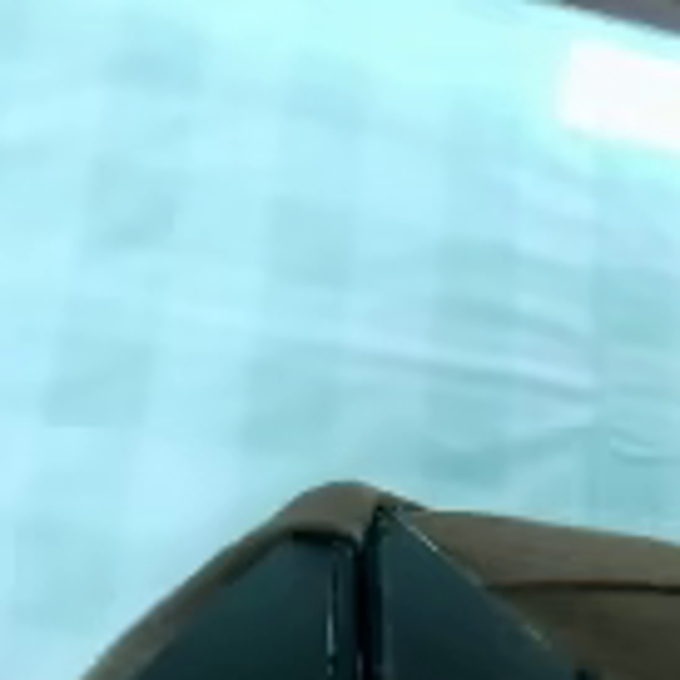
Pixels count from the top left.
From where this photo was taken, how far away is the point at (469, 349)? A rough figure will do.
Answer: roughly 53 centimetres
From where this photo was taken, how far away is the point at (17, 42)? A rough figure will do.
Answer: roughly 52 centimetres
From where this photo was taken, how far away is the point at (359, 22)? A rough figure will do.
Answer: roughly 57 centimetres
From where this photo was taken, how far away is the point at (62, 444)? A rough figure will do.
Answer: roughly 47 centimetres
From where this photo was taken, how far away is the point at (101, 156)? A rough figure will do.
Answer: roughly 52 centimetres
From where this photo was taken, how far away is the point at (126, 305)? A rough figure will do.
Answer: roughly 50 centimetres
